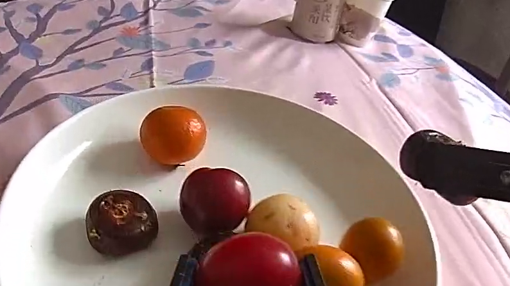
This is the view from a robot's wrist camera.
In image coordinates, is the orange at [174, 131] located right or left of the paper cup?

left

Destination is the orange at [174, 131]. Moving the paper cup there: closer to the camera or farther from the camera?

closer

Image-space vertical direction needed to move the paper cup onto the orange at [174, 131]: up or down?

down

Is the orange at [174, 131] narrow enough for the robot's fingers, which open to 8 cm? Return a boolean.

True

